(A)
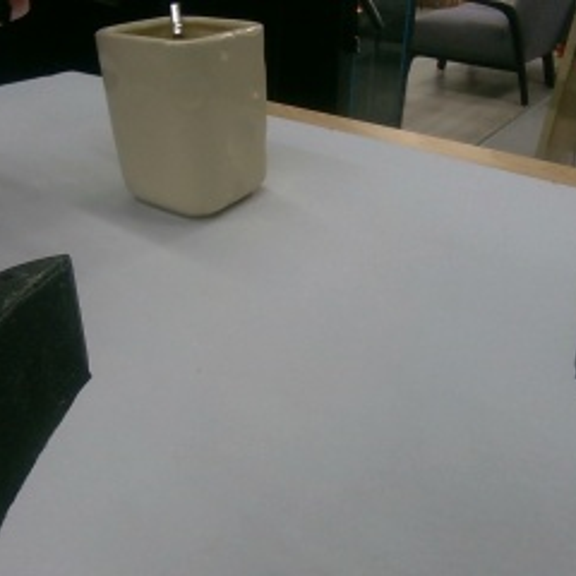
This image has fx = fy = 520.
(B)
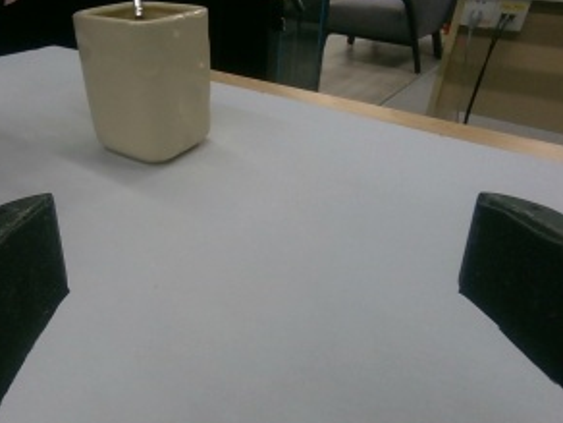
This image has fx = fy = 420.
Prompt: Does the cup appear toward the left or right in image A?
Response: left

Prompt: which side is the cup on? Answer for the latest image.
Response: left

